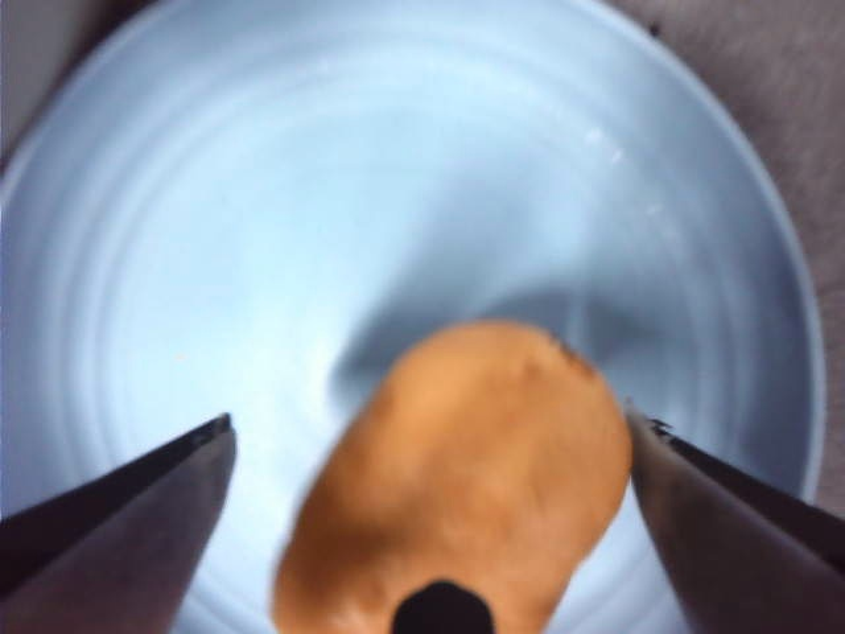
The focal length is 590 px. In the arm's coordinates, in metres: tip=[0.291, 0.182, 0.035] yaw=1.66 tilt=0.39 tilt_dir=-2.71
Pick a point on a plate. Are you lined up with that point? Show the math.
Plate: at (200, 238)
Where the gripper would land: (432, 430)
Error right in the image ≈ -0.069 m
Error up in the image ≈ 0.046 m
Image right, in the arm's axes = (cos(yaw), sin(yaw)) = (cos(1.66), sin(1.66)) = (-0.089, 0.996)
Image up, in the arm's axes = (-sin(yaw), cos(yaw)) = (-0.996, -0.089)
Move = error right × image right + error up × image up = -0.069 × (-0.089, 0.996) + 0.046 × (-0.996, -0.089) = (-0.040, -0.073) m
Goal = tip + move = (0.291, 0.182) + (-0.040, -0.073) = (0.251, 0.109) m
Length of the move = √((-0.040)² + (-0.073)²) = 0.083 m
Lined up (within 0.02 m)? 0.083 ≥ 0.02, so no
